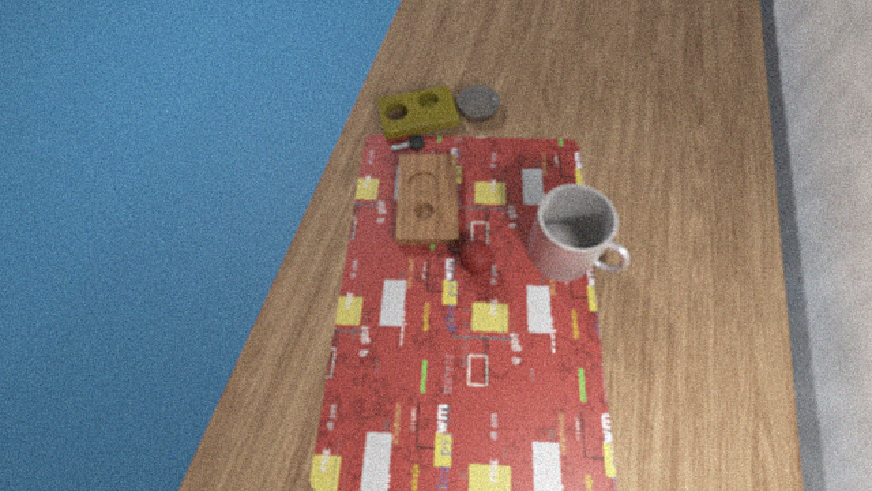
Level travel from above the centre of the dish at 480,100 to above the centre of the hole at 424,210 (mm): 210mm
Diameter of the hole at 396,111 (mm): 35mm
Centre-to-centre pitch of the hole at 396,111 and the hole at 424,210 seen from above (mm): 180mm
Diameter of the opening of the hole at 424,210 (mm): 27mm
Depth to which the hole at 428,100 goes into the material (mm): 10mm
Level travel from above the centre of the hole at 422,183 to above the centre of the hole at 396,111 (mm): 136mm
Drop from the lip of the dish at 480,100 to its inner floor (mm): 11mm
